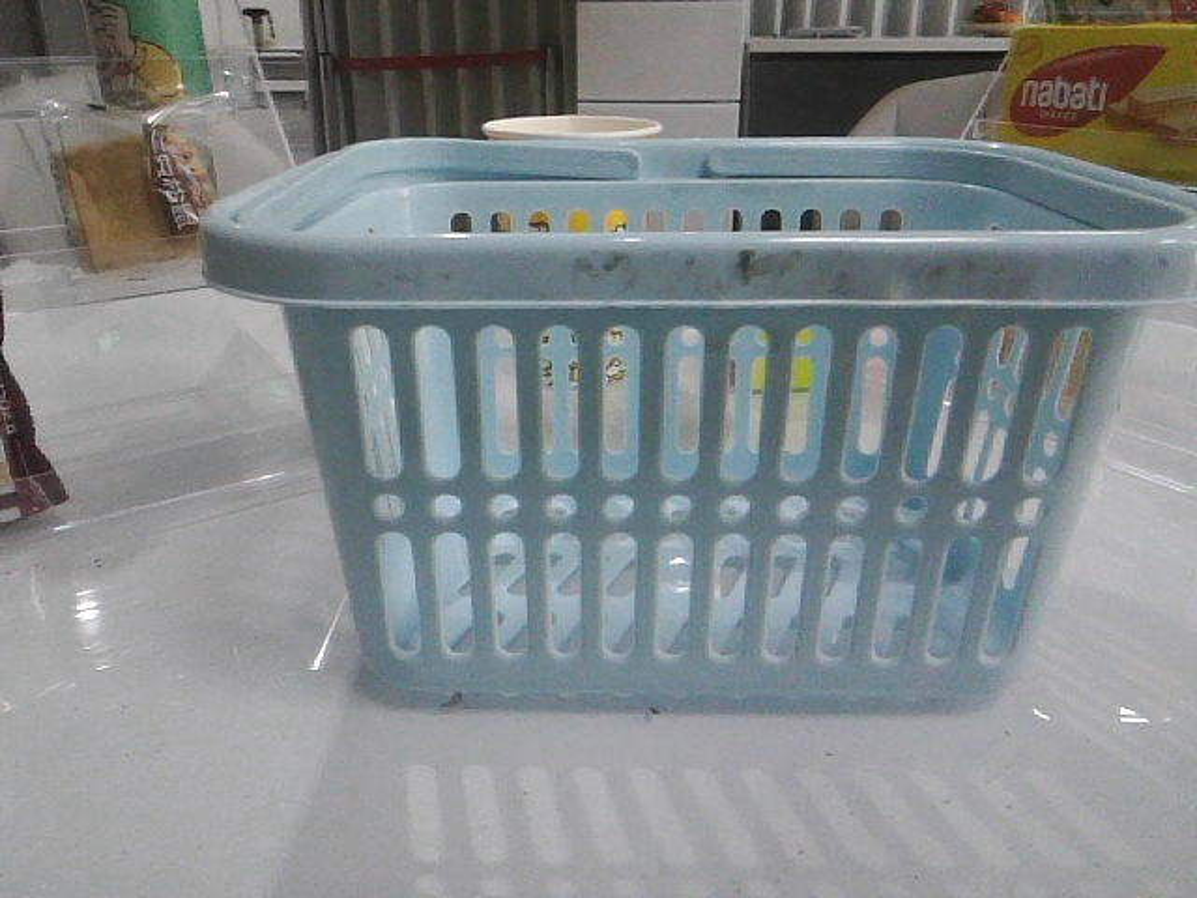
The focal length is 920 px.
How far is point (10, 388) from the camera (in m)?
0.466
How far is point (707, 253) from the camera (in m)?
0.244
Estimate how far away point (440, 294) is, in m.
0.250
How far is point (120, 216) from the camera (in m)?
0.533
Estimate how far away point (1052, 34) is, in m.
0.615
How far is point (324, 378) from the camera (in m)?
0.288
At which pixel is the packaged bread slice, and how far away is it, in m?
(137, 171), 0.532 m
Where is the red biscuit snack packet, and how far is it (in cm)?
(30, 481), 46.2 cm
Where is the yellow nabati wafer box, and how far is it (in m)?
(1115, 92), 0.591 m
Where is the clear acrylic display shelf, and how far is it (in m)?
(150, 412), 0.614 m
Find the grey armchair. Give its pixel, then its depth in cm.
(956, 103), 163.9 cm
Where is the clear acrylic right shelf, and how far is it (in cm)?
(992, 107), 65.6 cm
